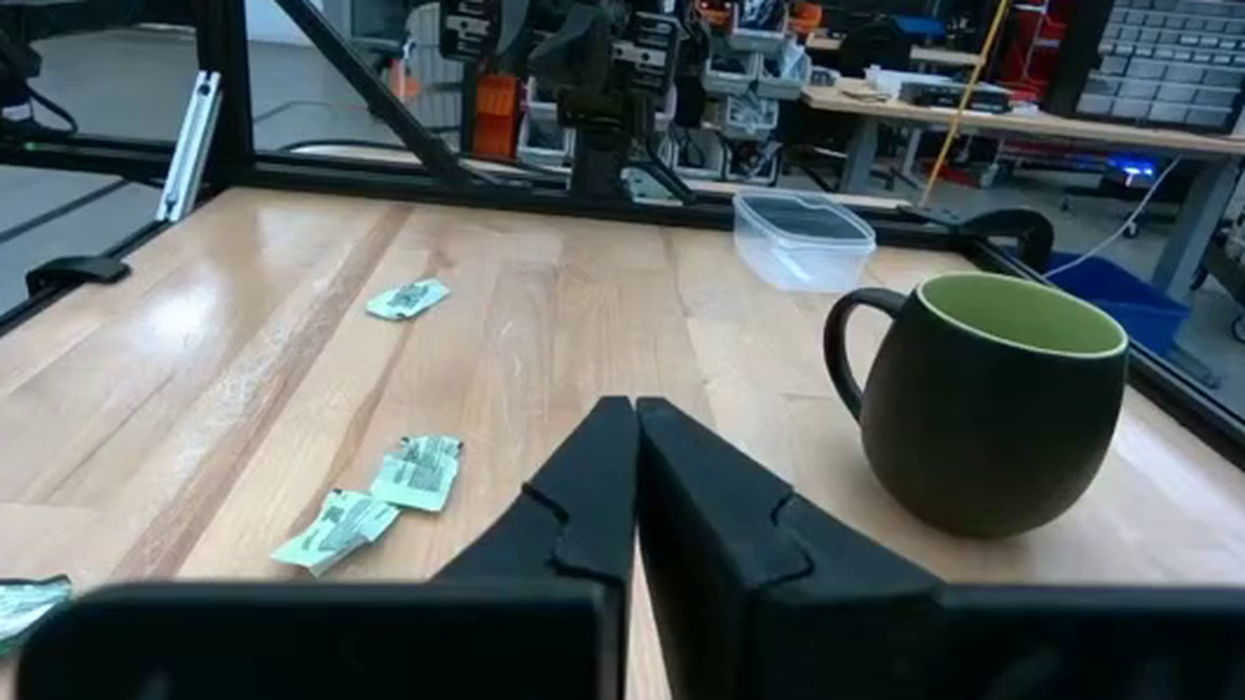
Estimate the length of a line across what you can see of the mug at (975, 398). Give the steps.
Real size ≈ 12.3 cm
Edges: (975, 275), (975, 534)
Size in pixels = 534 - 275 = 259 px
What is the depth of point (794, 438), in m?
0.419
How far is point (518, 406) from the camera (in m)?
0.424
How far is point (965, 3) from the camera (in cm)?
410.5
